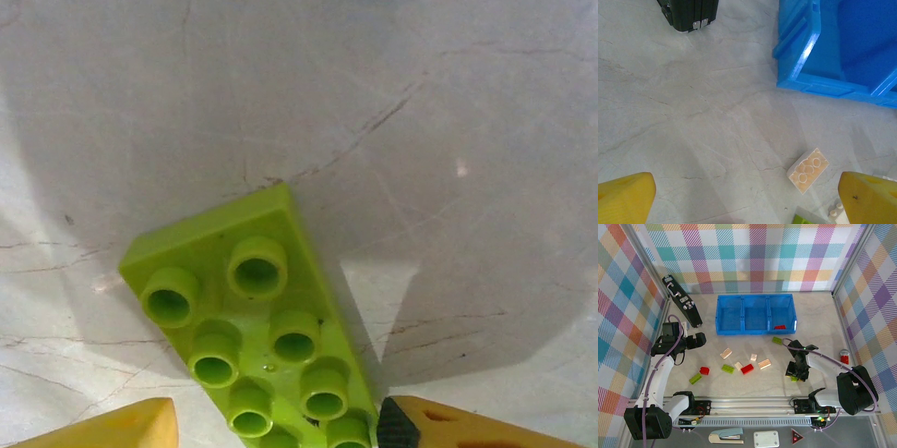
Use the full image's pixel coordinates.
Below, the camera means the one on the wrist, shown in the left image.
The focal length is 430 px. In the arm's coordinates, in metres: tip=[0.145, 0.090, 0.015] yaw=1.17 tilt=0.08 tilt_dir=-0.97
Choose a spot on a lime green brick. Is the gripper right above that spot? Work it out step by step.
Lime green brick: at (255, 355)
Going straight down, the gripper lands at: (278, 420)
Offset right in the image ≈ -0.004 m
Offset up in the image ≈ 0.018 m
Image right, in the arm's axes = (cos(yaw), sin(yaw)) = (cos(1.17), sin(1.17)) = (0.390, 0.921)
Image up, in the arm's axes = (-sin(yaw), cos(yaw)) = (-0.921, 0.390)
Move = offset right × image right + offset up × image up = -0.004 × (0.390, 0.921) + 0.018 × (-0.921, 0.390) = (-0.018, 0.003) m
Target = tip + move = (0.145, 0.090) + (-0.018, 0.003) = (0.127, 0.093) m
Distance to move = √((-0.018)² + 0.003²) = 0.018 m
Lined up (within 0.02 m)? 0.018 < 0.02, so yes
